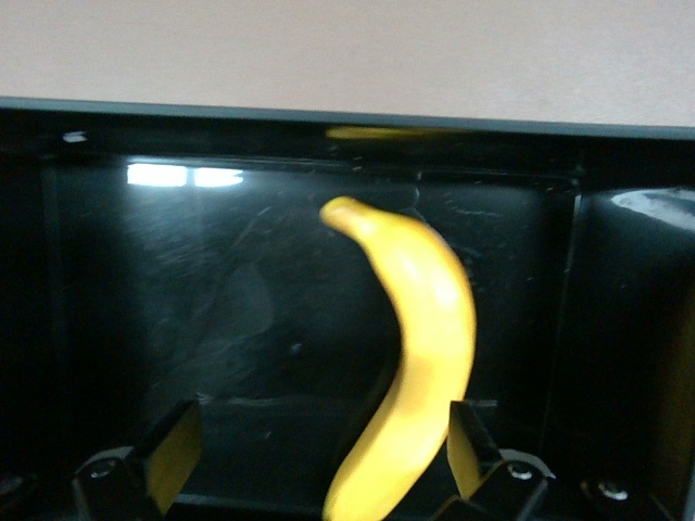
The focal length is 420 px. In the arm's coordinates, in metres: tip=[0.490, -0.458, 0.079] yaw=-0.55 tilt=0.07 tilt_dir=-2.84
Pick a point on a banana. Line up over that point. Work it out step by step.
Banana: at (420, 274)
Where the gripper would land: (340, 350)
Offset right in the image ≈ 0.041 m
Offset up in the image ≈ 0.051 m
Image right, in the arm's axes = (cos(yaw), sin(yaw)) = (cos(-0.55), sin(-0.55)) = (0.853, -0.523)
Image up, in the arm's axes = (-sin(yaw), cos(yaw)) = (0.523, 0.853)
Move = offset right × image right + offset up × image up = 0.041 × (0.853, -0.523) + 0.051 × (0.523, 0.853) = (0.062, 0.022) m
Target = tip + move = (0.490, -0.458) + (0.062, 0.022) = (0.552, -0.436) m
Distance to move = √(0.062² + 0.022²) = 0.066 m
Already lined up (within 0.02 m)? 0.066 ≥ 0.02, so no
